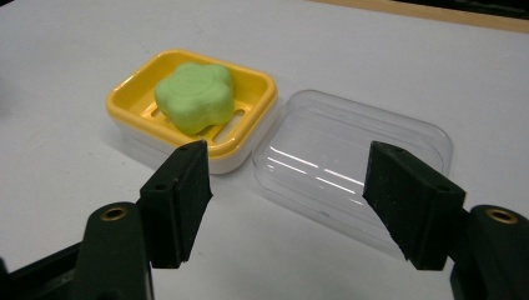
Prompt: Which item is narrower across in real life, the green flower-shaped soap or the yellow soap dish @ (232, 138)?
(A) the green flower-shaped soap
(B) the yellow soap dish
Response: A

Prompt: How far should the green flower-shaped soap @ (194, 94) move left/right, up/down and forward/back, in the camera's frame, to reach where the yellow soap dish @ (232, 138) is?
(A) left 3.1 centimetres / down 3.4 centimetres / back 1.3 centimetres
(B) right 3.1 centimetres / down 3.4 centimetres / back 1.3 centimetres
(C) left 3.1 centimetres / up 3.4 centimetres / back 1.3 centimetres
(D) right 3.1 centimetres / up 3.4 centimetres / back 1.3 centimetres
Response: B

